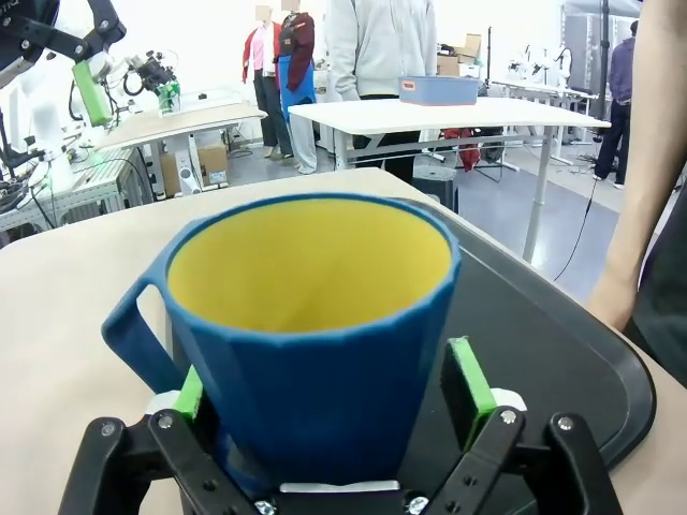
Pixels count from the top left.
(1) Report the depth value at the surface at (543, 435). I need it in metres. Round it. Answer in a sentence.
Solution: It's roughly 0.09 m from the lens.
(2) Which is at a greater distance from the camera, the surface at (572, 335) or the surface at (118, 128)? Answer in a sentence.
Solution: The surface at (118, 128) is farther.
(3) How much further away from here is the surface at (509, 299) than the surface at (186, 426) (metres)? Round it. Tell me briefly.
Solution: Around 0.18 m, I think.
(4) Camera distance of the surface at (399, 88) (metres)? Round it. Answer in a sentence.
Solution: I'd estimate 1.32 m.
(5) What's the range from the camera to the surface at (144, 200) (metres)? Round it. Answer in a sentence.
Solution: The surface at (144, 200) sits about 1.79 m away.
